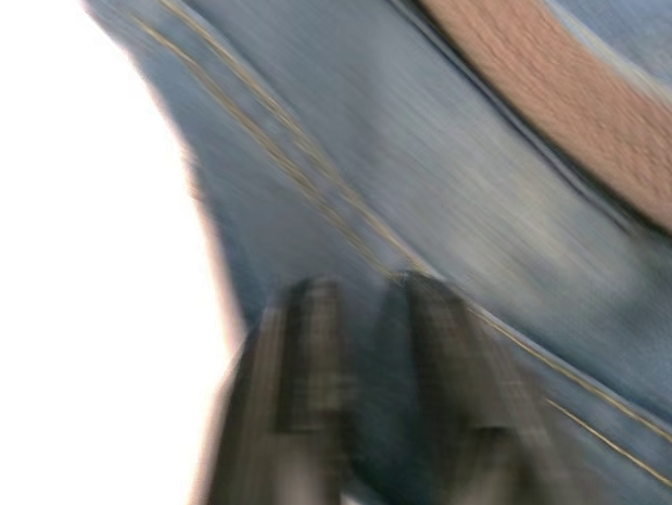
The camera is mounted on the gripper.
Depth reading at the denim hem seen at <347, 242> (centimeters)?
10.3 cm
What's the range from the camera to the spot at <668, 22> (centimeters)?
10.3 cm
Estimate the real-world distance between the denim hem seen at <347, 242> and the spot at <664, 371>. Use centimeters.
8.0 cm
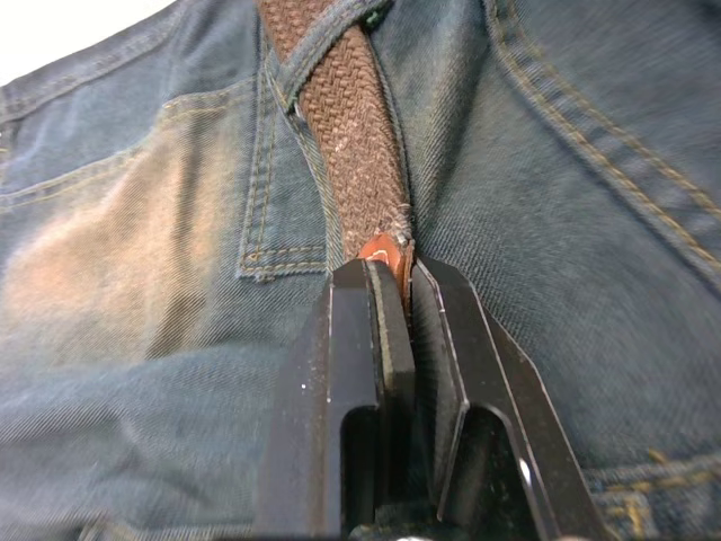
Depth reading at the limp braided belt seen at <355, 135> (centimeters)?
11.2 cm
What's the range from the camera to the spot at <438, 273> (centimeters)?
7.7 cm
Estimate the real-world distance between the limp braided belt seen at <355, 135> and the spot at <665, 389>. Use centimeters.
8.5 cm
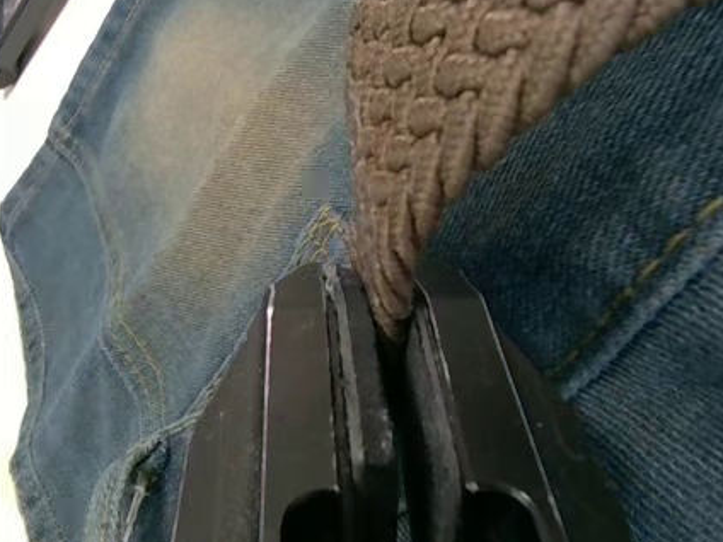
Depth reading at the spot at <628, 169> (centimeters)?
9.1 cm
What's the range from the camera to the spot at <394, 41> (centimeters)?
8.2 cm
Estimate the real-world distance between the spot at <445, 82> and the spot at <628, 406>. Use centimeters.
4.8 cm
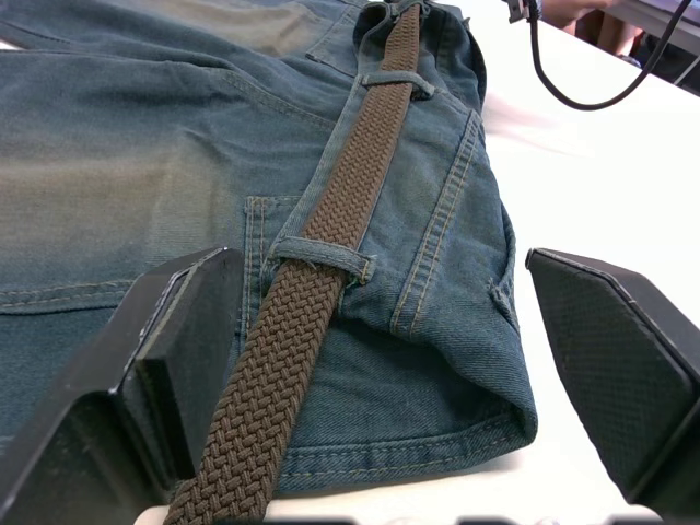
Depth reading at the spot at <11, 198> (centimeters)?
20.1 cm
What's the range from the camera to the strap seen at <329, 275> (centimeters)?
17.2 cm
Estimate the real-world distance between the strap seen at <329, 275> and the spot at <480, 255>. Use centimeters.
7.2 cm
